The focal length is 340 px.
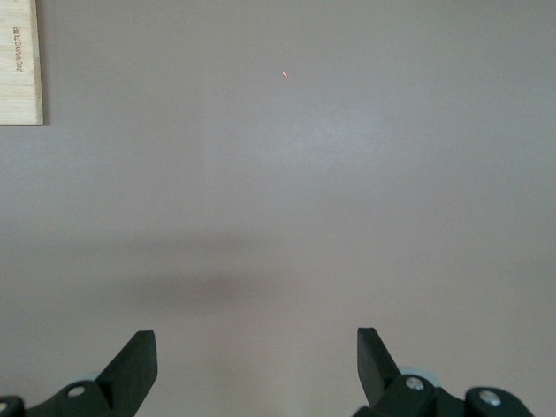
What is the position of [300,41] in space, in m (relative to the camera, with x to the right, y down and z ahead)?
(0.039, -0.287, 0.583)

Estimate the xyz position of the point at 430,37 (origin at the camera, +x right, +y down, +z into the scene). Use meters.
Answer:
(0.265, -0.296, 0.587)

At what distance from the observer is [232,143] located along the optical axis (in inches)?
23.50

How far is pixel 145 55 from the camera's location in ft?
1.903

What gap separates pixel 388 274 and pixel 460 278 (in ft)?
0.450

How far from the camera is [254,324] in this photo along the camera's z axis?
0.627 m

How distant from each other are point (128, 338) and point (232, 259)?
9.53 inches

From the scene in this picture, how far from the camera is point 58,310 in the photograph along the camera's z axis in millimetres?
616

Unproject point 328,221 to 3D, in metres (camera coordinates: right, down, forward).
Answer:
(0.090, 0.023, 0.613)

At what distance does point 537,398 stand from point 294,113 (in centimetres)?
71.3

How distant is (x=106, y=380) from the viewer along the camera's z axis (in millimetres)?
116

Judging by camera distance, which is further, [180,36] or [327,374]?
[327,374]

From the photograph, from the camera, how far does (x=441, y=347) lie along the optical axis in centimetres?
63.9

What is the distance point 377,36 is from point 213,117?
0.315m

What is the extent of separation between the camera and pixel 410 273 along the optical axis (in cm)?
62.5

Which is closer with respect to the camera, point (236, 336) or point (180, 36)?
point (180, 36)

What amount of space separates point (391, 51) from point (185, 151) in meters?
0.397

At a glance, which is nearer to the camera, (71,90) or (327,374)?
(71,90)

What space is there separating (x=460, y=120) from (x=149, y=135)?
21.50 inches

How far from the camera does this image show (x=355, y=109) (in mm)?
596

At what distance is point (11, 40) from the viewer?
0.561 m
